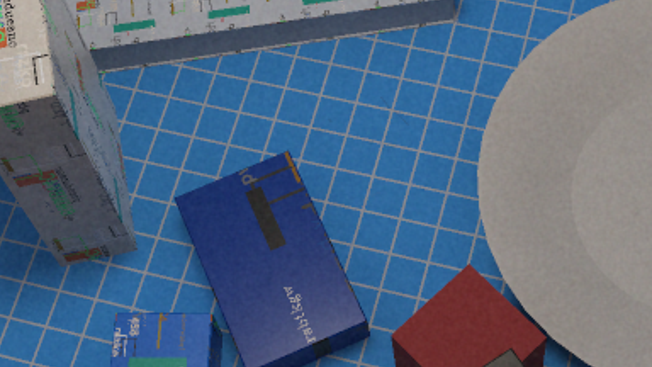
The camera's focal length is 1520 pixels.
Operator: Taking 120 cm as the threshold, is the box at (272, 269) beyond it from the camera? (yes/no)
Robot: no
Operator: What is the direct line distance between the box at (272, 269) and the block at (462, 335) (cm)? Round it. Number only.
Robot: 11
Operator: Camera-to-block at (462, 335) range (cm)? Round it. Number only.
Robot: 71
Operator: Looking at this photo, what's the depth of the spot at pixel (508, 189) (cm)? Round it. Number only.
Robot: 78
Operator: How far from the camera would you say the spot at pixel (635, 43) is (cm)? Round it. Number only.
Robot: 81
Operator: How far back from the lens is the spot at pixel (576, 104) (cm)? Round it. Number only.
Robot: 80
